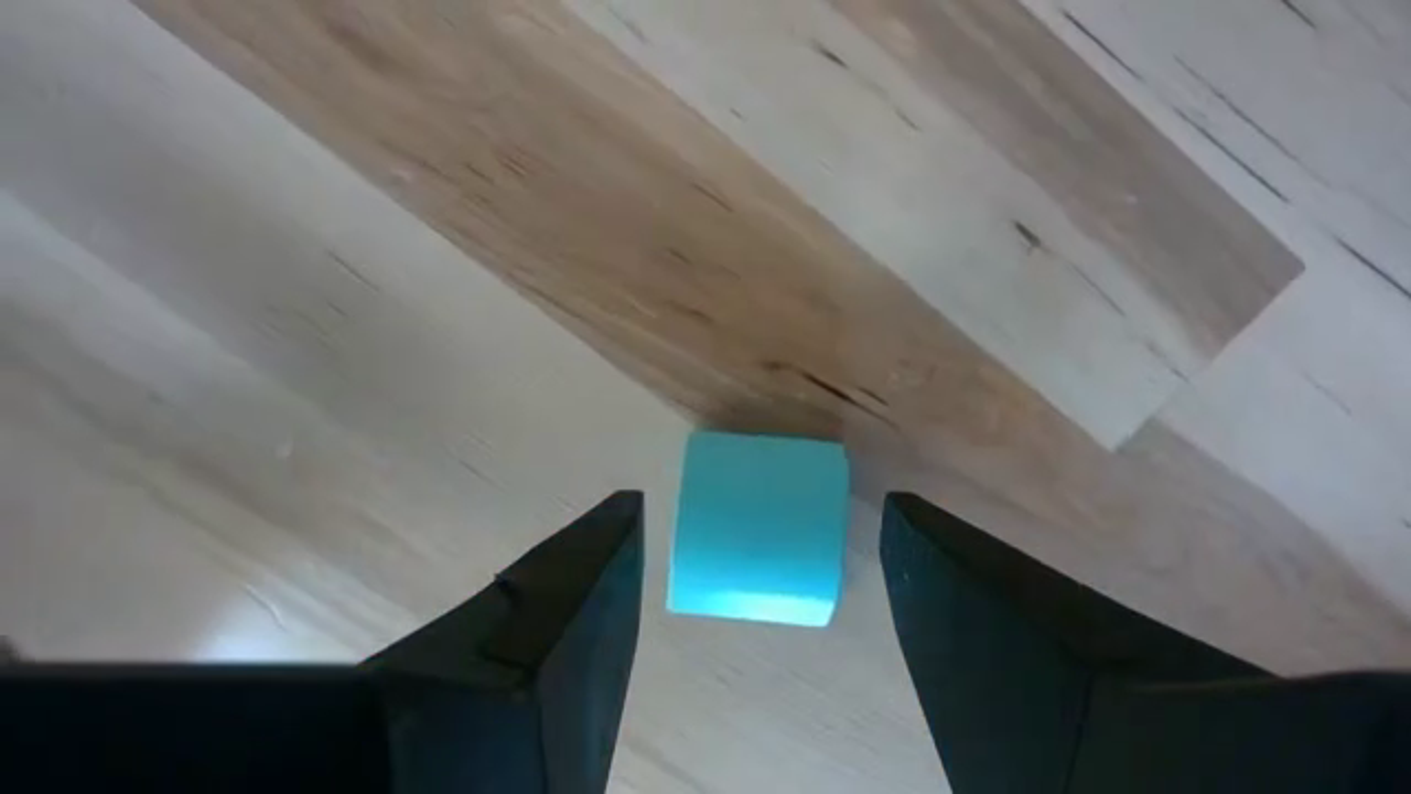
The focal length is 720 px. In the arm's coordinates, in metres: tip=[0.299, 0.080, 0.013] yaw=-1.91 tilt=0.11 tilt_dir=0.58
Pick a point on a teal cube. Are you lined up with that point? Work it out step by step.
Teal cube: pixel (757, 530)
Spot straight below the gripper: (776, 492)
Gap right in the image ≈ -0.003 m
Gap up in the image ≈ -0.005 m
Image right, in the arm's axes = (cos(yaw), sin(yaw)) = (cos(-1.91), sin(-1.91)) = (-0.333, -0.943)
Image up, in the arm's axes = (-sin(yaw), cos(yaw)) = (0.943, -0.333)
Move = gap right · image right + gap up · image up = -0.003 · (-0.333, -0.943) + (-0.005) · (0.943, -0.333) = (-0.004, 0.004) m
Goal = tip + move = (0.299, 0.080) + (-0.004, 0.004) = (0.295, 0.084) m
Distance to move = √((-0.004)² + 0.004²) = 0.006 m
Lined up (within 0.02 m)? 0.006 < 0.02, so yes
